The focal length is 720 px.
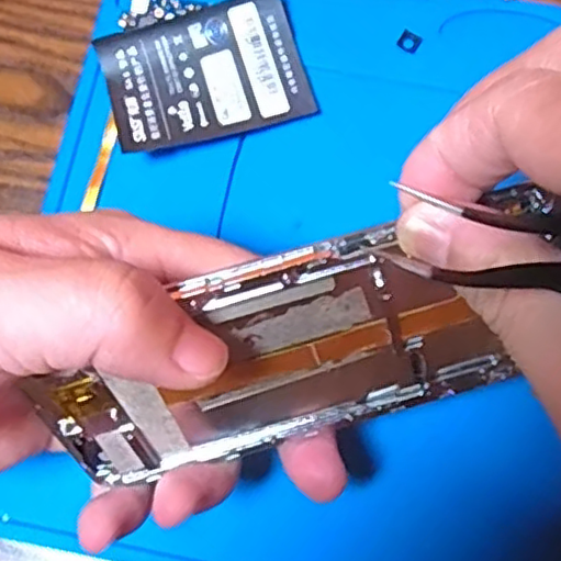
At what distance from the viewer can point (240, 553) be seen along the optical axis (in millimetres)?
249

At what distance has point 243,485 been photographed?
252mm

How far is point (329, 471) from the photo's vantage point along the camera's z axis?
21.7cm

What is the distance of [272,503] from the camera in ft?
0.82

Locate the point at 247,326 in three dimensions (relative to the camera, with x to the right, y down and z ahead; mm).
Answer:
(-8, 12, 185)

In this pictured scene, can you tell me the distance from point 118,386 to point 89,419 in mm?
14

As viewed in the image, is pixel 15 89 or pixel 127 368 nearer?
pixel 127 368

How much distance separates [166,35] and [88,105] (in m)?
0.04

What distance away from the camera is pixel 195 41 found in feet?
0.90

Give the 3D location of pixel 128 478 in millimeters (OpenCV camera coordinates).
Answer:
(-44, 58, 221)

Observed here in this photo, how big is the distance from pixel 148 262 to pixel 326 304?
0.05 m

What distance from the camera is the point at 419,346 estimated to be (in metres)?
0.20

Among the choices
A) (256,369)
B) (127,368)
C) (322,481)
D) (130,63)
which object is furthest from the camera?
(130,63)

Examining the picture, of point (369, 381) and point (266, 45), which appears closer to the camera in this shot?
point (369, 381)

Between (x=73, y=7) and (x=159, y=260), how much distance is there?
15.5 centimetres

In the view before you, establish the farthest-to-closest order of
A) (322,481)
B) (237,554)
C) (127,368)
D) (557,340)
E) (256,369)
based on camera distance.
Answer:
(237,554), (322,481), (256,369), (127,368), (557,340)

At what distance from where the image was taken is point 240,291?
0.17 metres

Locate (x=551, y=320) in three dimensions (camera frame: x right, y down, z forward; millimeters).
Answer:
(52, 8, 136)

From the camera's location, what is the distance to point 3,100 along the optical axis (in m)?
0.29

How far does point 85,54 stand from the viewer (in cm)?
28.3

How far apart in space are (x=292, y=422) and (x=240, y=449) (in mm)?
17

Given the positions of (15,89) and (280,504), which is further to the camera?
(15,89)

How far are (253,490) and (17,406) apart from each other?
86 millimetres
